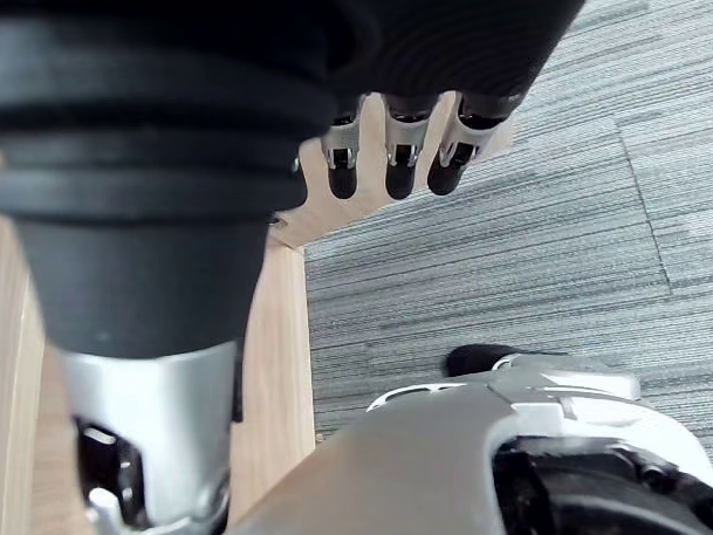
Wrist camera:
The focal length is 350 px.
**Question:** How far does the camera sit from the spot at pixel (466, 261)? [inches] Format: JSON
**Answer:** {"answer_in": 25.1}

**Question:** What's the depth of the spot at pixel (363, 352) in this frame? [inches] Format: JSON
**Answer:** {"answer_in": 25.8}

**Question:** Distance from camera to the spot at pixel (568, 62) minus distance to the spot at pixel (149, 416): what is it? [inches] Format: JSON
**Answer:** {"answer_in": 24.4}

**Question:** For this image, determine the depth of the spot at pixel (342, 473). [inches] Format: JSON
**Answer:** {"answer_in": 2.8}

**Question:** the depth at the spot at pixel (75, 384)? [inches] Format: JSON
**Answer:** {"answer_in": 2.3}

**Question:** Looking at this photo, what's the depth of the spot at pixel (691, 267)? [inches] Format: JSON
**Answer:** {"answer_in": 20.7}

